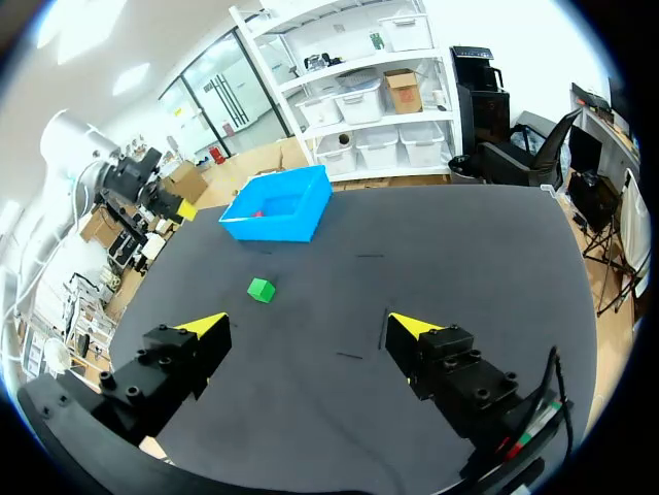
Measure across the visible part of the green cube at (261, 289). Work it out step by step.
Physical size ≈ 4.2 cm
Edge pixels: (251, 284), (273, 295)
Size in the image = sqrt((273 - 251)^2 + (295 - 284)^2) = 25 px
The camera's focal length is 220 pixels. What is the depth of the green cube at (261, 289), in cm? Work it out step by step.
Distance from the camera = focal length * physical size / size in the image = 220 * 4.2 / 25 = 37.0 cm
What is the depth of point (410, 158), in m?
1.328
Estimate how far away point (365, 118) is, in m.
1.166
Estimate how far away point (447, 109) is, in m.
0.979
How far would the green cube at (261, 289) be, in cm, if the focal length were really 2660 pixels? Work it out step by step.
Distance from the camera = focal length * physical size / size in the image = 2660 * 4.2 / 25 = 446.9 cm
